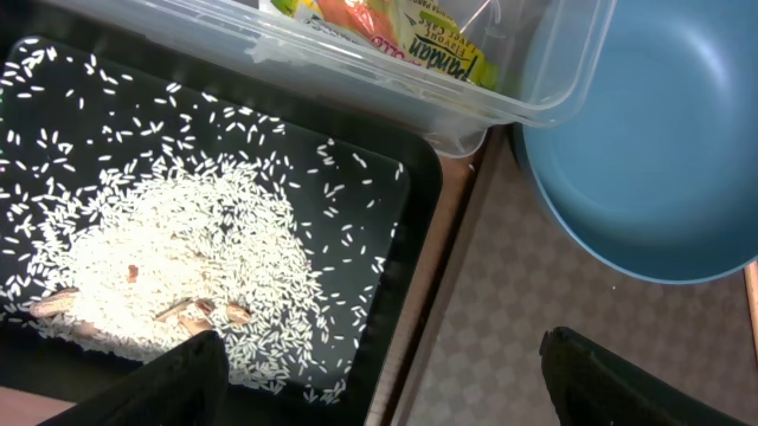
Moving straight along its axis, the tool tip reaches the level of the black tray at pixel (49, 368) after 8.4 centimeters.
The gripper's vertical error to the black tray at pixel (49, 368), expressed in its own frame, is 10.2 centimeters down.
